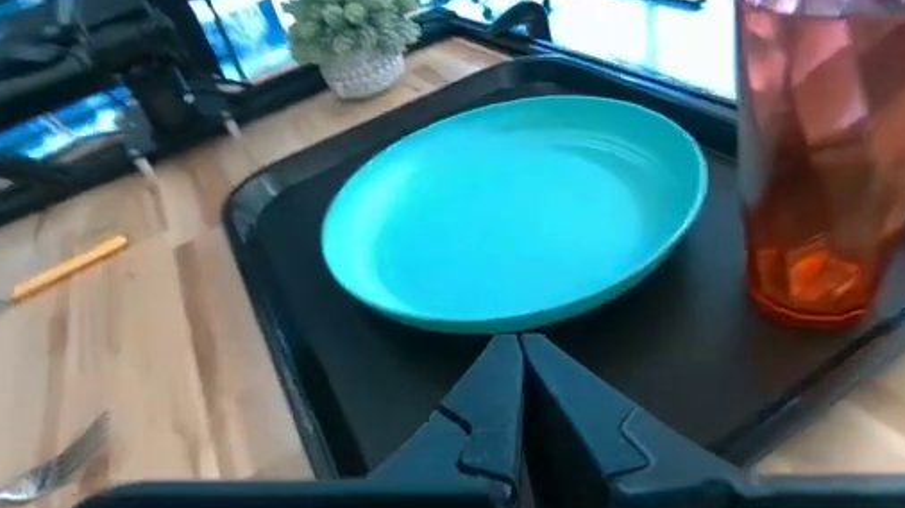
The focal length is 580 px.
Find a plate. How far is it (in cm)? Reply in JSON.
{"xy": [523, 206], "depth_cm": 41.8}
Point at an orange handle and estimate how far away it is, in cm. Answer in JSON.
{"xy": [38, 283], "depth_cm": 51.1}
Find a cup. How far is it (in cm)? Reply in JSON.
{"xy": [873, 15], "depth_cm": 18.6}
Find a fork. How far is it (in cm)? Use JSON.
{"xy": [54, 473], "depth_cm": 33.3}
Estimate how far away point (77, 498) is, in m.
0.32
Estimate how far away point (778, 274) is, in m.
0.28
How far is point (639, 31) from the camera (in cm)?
297.1
